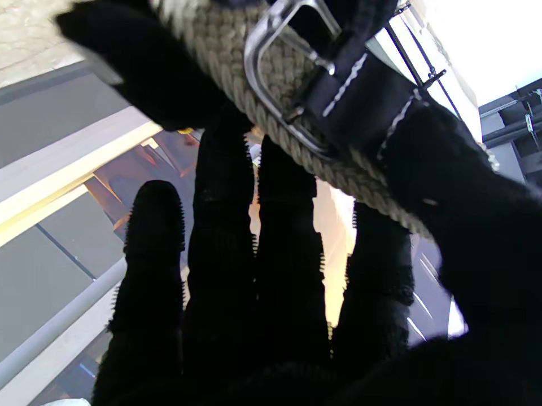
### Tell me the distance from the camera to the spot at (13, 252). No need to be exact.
313 mm.

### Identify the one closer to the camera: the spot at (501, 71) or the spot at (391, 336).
The spot at (391, 336).

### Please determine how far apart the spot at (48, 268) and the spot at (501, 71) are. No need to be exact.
4541 mm.

